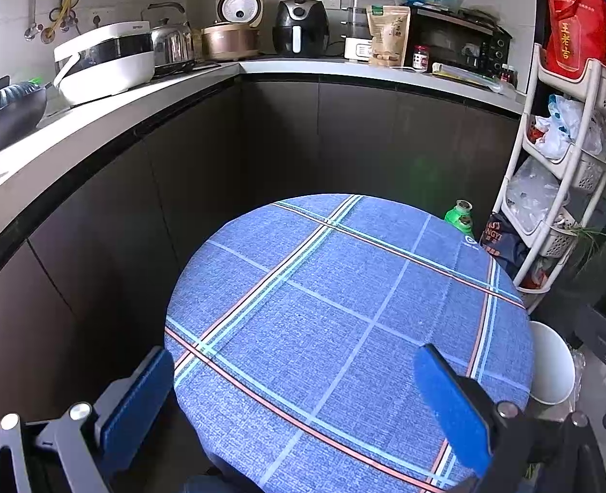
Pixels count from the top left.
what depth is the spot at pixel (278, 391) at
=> 30.9cm
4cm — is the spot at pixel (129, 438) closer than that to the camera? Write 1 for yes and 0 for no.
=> 0
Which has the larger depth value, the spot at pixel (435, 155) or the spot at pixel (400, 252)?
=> the spot at pixel (435, 155)
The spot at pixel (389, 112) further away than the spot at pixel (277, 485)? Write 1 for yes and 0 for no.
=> 1
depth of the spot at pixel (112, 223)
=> 47.7cm
